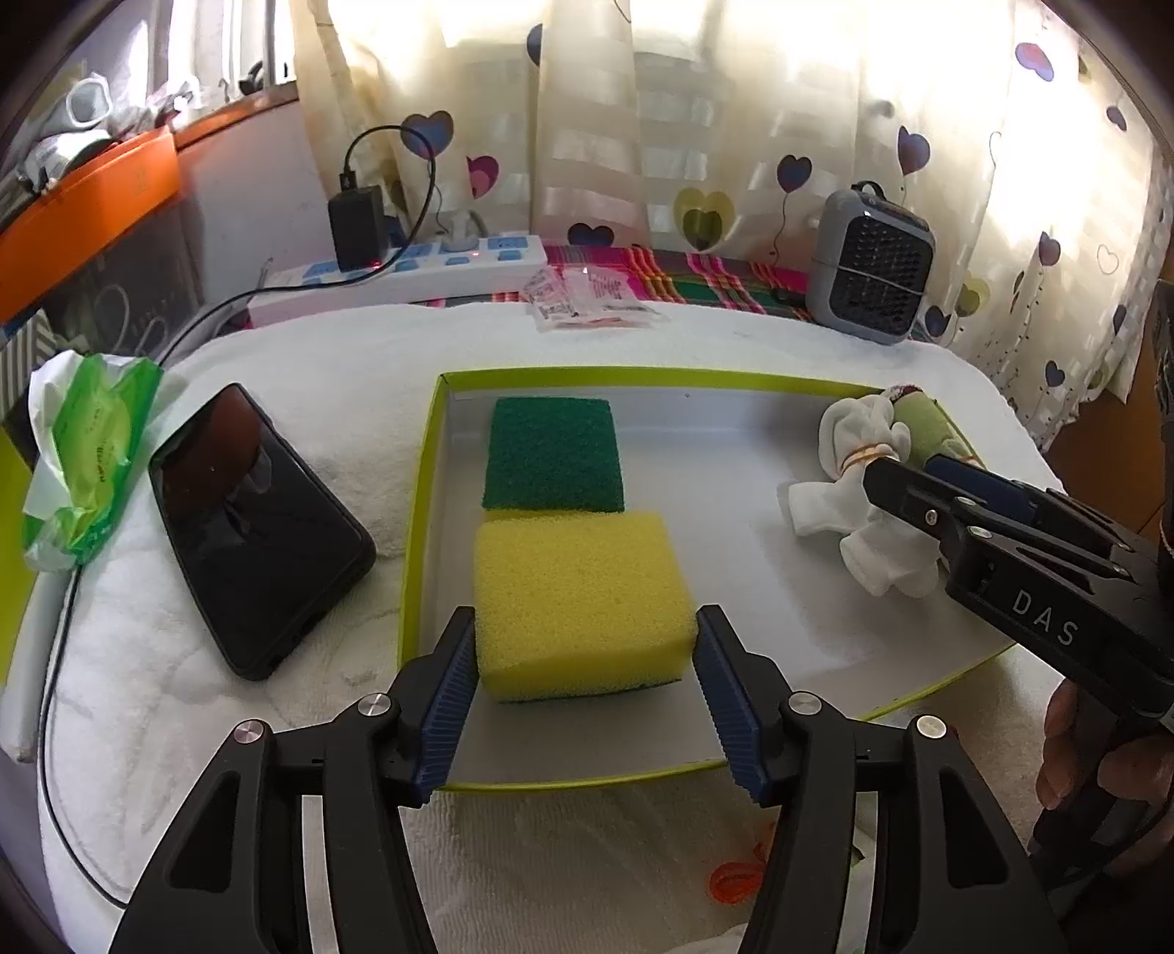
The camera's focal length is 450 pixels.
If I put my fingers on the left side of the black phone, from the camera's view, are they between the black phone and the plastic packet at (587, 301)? no
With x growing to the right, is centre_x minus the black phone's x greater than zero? yes
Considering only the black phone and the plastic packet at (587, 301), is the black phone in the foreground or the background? the foreground
